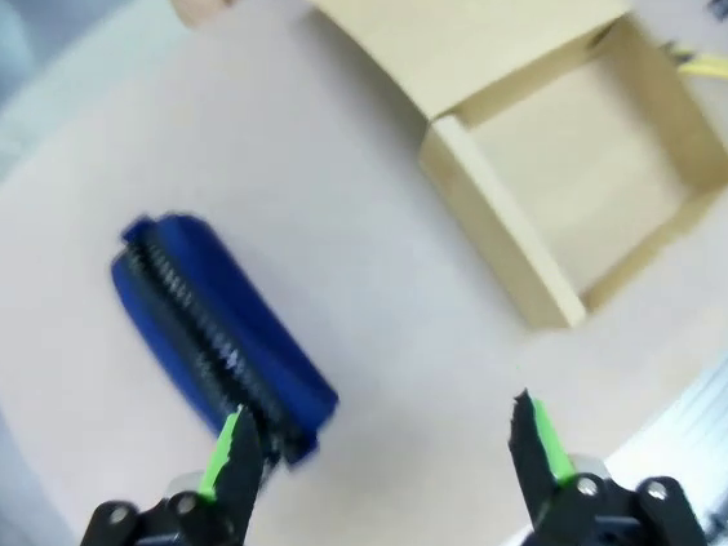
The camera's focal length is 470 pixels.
**Looking from the camera, how much further away is point (442, 466) than point (278, 377) (centimeters)? Leave out the unit.**
8.7

**How far away from the viewer does the blue pouch seen at (217, 338) sit (centimeters)? Leave out the unit.**
28.2

**Camera-to-point (461, 1) range (centimeters)? Leave out the unit.**
34.5

**What's the camera depth reading for point (80, 183) (centimeters)? Leave out the unit.**
39.9

**Work out how far point (442, 466) is from the blue pouch seen at (217, 338). Answer in centimeters. Leave out the unit.**
22.6

**In this image, is point (395, 438) over 50 cm away from the camera? Reply YES or NO.**
NO

**Tell me the distance from the viewpoint to point (45, 54). Answer in centimeters. Leave out the unit.**
119.2

**Judging from the image, how far is point (278, 377) from point (524, 318) (centimeters)? Leave out the unit.**
22.3

